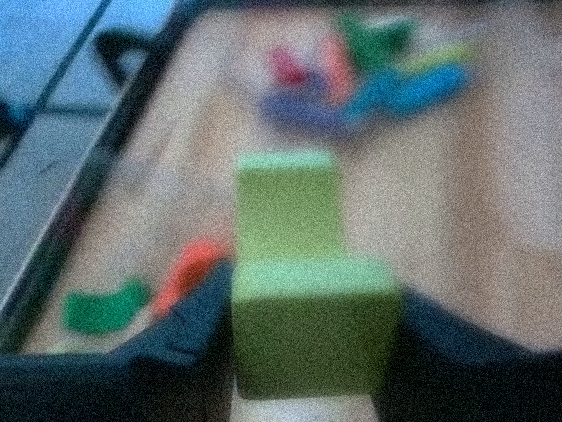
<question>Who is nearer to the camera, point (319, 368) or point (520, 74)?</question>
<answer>point (319, 368)</answer>
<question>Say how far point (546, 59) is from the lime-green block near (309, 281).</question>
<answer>about 426 mm</answer>
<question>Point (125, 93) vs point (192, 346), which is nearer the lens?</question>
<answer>point (192, 346)</answer>
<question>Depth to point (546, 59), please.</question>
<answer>about 381 mm</answer>
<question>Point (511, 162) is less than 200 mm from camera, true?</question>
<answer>no</answer>
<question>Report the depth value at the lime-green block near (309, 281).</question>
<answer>about 74 mm</answer>
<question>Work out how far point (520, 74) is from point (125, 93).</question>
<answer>about 417 mm</answer>
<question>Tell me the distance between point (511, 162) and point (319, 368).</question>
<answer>about 322 mm</answer>
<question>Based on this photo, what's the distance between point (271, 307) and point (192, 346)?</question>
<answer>about 17 mm</answer>
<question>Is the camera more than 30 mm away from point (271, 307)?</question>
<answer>yes</answer>
